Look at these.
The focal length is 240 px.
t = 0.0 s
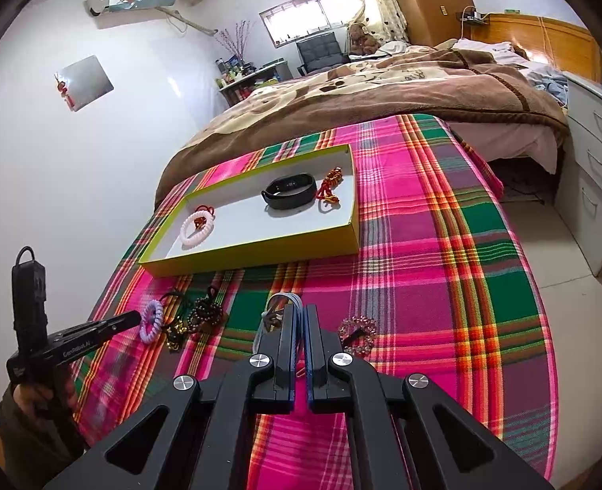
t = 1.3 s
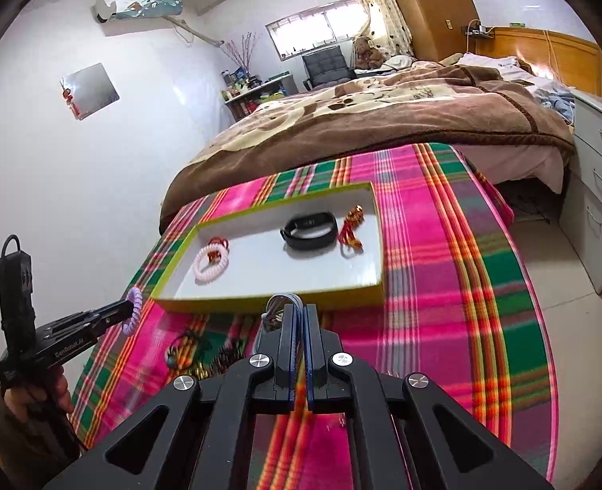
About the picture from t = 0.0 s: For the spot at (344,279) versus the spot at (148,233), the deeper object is the spot at (148,233).
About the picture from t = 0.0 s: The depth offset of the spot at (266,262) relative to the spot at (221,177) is -9.1 inches.
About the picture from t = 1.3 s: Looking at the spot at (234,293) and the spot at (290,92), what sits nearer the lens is the spot at (234,293).
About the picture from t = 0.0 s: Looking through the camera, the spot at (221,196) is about 14.1 inches away.
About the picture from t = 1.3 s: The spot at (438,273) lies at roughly 7.5 inches from the camera.
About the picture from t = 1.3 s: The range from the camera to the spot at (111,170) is 46.2 inches.
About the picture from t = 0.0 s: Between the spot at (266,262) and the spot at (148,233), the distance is 13.3 inches.
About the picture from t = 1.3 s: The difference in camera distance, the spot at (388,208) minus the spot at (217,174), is -21.7 inches.
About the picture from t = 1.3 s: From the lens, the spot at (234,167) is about 32.0 inches away.
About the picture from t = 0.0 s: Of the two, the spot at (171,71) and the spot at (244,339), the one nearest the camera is the spot at (244,339).
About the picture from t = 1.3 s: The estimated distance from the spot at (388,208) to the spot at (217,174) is 28.3 inches.
